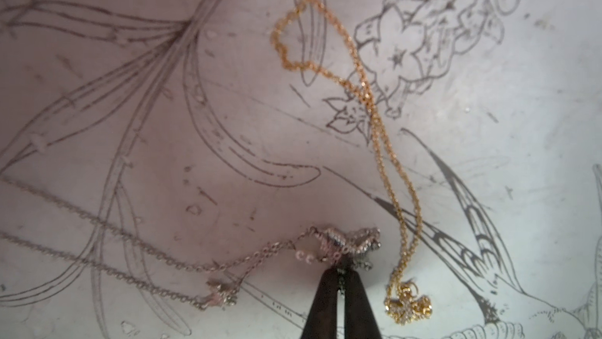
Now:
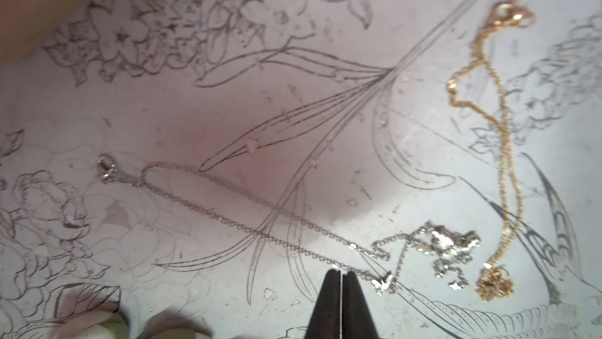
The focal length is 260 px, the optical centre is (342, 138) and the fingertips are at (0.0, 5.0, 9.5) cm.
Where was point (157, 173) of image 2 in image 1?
out of view
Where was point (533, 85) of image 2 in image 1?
[394, 31]
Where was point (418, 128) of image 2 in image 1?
[250, 103]
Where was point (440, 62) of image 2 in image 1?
[253, 6]
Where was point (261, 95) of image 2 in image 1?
[27, 73]
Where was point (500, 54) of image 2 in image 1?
out of view
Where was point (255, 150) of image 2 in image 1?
[45, 148]
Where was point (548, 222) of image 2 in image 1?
[460, 220]
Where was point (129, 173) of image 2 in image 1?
out of view
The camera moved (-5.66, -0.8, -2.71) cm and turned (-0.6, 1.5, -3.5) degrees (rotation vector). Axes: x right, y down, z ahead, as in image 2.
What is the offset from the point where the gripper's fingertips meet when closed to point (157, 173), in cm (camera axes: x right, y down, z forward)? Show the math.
Match in image 1: out of view, so can't triangulate
Depth by eye: about 10.5 cm
Right of the camera = (x - centre x) * depth / focal length = (157 - 342) * 10.5 / 260 = -7.5 cm
Down from the camera = (y - centre y) * depth / focal length = (173 - 138) * 10.5 / 260 = 1.4 cm
From the fingertips = (right, down, depth) - fingertips = (-7.5, 1.4, 10.5) - (0.0, 5.0, 9.5) = (-7.5, -3.6, 1.0) cm
Between the fingers? no
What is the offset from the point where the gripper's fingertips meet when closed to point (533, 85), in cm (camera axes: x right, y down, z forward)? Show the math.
Match in image 1: (394, 31)
Lens distortion: small
Without the rotation = (394, 31) rotated by (0.6, -1.5, 3.5) degrees = (394, 32)
Shift in x = 394 - 533 = -139 px
Pixels from centre = 394 - 342 = 52 px
Depth = (focal length * move right - pixels from centre * move ahead) / shift = (260 * (-5.66) - 52 * (-2.71)) / (-139) = (-1471.6 - (-140.92)) / (-139) = -1330.68 / (-139) = 9.6 cm
Right of the camera: about 7.1 cm
Down from the camera: about -1.8 cm
From the fingertips = (right, down, depth) - fingertips = (7.1, -1.8, 9.6) - (0.0, 5.0, 9.5) = (7.1, -6.8, 0.1) cm
Between the fingers? no
